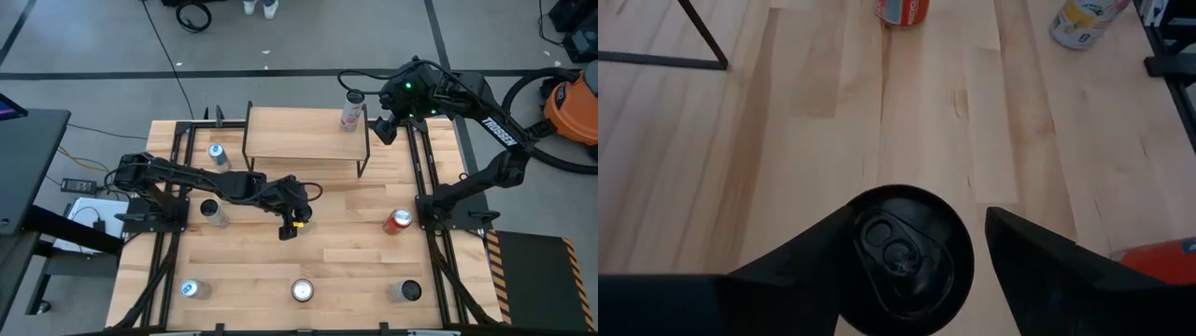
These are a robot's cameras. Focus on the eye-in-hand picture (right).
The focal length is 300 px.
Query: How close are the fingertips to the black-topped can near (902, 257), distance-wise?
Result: Around 15 millimeters to the black-topped can near (902, 257).
